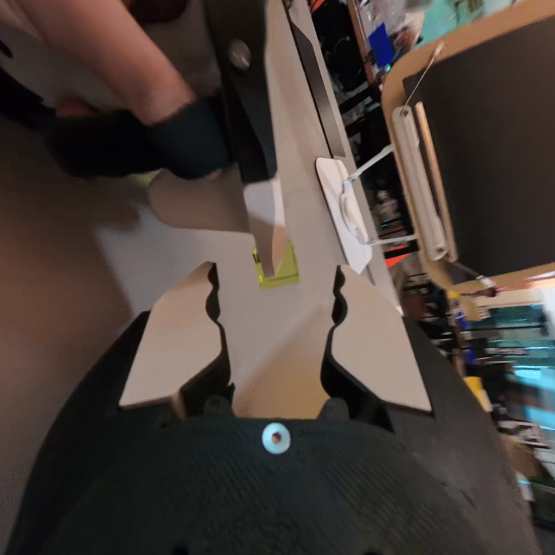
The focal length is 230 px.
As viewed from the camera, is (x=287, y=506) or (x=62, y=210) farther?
(x=62, y=210)

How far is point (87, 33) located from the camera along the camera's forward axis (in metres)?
0.06

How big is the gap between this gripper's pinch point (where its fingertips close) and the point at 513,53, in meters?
0.41

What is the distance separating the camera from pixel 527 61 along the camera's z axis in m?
0.28

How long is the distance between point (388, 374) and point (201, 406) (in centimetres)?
5.6

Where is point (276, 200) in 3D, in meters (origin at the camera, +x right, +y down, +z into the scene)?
(0.000, -0.033, 0.099)

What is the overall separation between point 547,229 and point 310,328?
33.5 cm

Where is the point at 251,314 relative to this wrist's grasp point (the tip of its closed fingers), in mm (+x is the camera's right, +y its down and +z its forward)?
(-24, 41, 68)

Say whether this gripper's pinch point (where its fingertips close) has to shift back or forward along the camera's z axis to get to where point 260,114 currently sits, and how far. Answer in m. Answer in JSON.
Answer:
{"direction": "back", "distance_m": 0.067}

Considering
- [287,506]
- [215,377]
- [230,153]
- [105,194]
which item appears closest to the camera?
[287,506]

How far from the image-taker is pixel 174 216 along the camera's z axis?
4.11 inches

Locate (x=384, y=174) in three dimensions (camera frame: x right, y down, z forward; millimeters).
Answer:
(922, -887, 2010)

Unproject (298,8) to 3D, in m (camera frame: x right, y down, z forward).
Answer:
(0.043, -0.564, 0.488)

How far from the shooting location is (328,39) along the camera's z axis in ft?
5.03

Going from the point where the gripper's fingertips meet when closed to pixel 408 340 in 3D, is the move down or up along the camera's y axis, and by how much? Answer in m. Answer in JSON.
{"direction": "down", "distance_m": 0.029}

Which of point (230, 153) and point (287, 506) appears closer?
point (287, 506)

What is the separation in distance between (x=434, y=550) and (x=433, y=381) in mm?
38

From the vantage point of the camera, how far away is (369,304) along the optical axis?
0.10m

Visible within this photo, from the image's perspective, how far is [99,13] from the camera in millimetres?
62

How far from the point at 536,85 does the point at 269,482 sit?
18.90 inches

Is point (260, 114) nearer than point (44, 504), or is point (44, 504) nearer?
point (44, 504)

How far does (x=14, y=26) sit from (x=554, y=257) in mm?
503

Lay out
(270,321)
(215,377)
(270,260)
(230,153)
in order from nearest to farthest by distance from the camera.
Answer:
1. (215,377)
2. (230,153)
3. (270,260)
4. (270,321)

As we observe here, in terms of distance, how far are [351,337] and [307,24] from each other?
0.73 m

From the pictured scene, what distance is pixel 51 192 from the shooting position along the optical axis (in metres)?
0.12

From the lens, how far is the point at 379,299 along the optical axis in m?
0.10

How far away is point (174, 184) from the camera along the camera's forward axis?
9.9 centimetres
